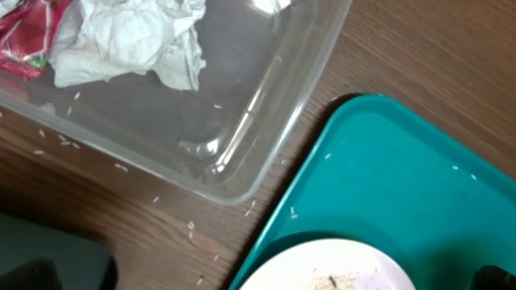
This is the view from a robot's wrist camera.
[request] A stop to keep the red wrapper from being shoved away by the gripper should go on which side of the red wrapper, left or right, in the camera's view?
[A] right
[B] left
[reply] [B]
[request] Is the red wrapper inside a full-height crop that spans from the image's left edge to the gripper?
[A] yes
[B] no
[reply] [A]
